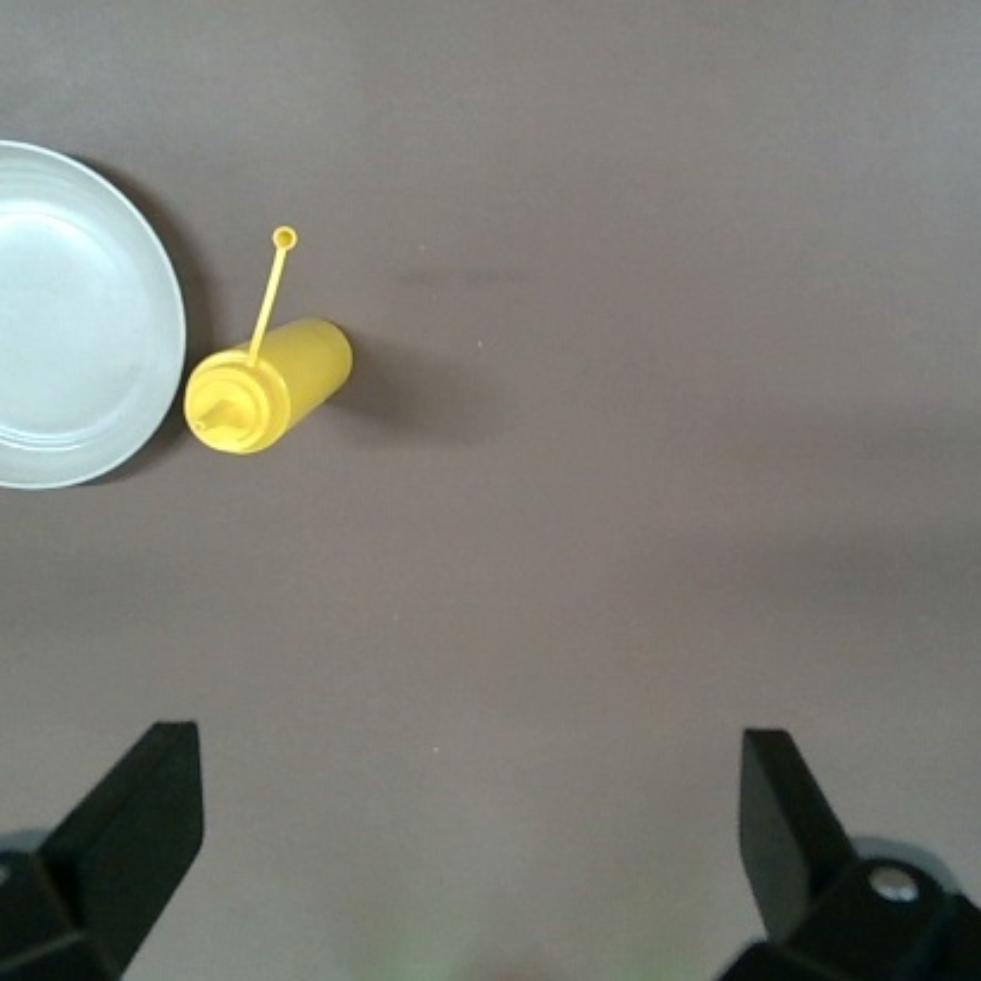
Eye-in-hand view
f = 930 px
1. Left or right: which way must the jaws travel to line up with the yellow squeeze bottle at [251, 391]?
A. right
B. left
B. left
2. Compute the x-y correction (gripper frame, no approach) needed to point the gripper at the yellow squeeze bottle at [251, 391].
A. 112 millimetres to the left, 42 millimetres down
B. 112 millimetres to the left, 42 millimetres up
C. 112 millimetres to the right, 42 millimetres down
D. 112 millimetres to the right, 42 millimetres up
B. 112 millimetres to the left, 42 millimetres up
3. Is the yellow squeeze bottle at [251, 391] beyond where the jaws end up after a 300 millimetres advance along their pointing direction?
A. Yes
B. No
B. No
